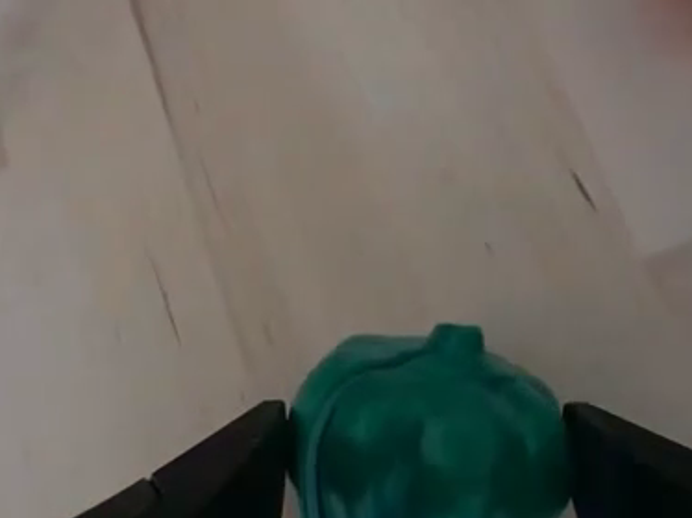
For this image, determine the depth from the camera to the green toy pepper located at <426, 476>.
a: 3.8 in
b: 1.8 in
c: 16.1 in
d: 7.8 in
a
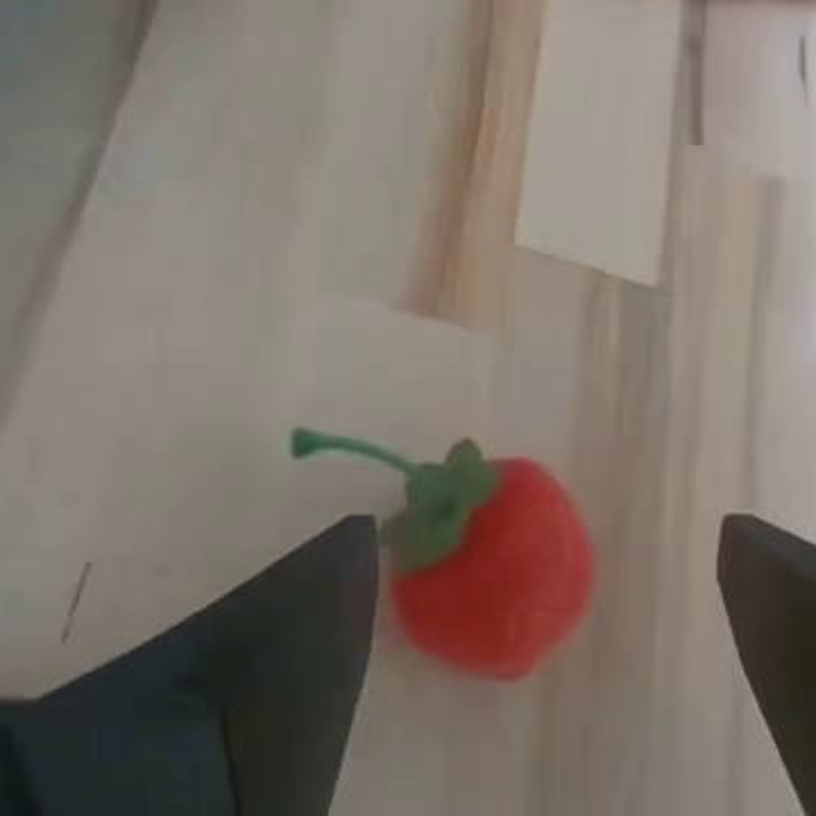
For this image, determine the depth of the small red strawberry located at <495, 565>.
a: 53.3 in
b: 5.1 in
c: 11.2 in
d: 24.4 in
b
